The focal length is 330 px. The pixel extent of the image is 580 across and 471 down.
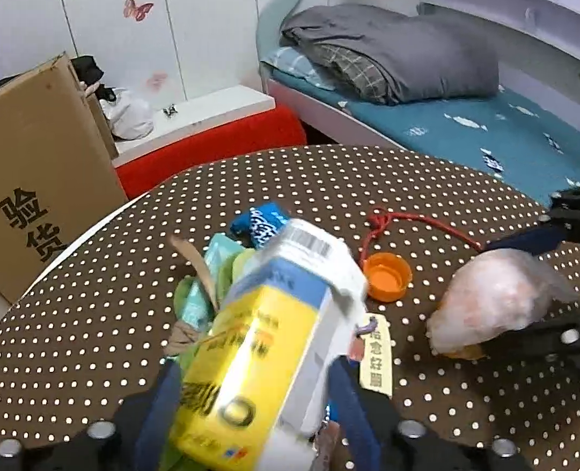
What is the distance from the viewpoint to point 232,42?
1311mm

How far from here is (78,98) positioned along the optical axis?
0.567 meters

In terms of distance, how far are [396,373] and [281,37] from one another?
1.581 meters

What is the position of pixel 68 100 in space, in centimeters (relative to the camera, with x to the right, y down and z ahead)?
(-44.9, -30.6, 53.6)

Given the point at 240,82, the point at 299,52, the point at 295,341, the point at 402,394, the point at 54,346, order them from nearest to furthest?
the point at 295,341 < the point at 402,394 < the point at 54,346 < the point at 299,52 < the point at 240,82

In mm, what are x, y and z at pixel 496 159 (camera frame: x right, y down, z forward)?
(638, -253, 857)

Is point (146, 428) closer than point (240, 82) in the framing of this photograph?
Yes

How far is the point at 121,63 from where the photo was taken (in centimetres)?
110.4

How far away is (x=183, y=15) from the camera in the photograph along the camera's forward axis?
1.120 m

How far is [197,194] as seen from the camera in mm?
280

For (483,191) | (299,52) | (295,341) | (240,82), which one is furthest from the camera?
(240,82)

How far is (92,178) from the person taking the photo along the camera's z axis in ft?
2.226

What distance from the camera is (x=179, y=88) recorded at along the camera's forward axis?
4.325 ft

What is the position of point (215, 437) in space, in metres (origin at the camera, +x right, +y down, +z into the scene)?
(-0.020, 0.056, 0.078)

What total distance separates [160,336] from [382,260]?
145 mm

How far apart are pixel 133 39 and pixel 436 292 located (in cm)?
141.9

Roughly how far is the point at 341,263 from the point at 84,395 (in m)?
0.164

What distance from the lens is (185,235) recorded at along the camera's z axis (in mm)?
242

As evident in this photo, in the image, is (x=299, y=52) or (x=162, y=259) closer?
(x=162, y=259)

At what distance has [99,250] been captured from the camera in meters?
0.237

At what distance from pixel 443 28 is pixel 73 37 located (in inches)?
59.35

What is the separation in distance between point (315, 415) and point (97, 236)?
240mm

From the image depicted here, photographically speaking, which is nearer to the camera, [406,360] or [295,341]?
[295,341]
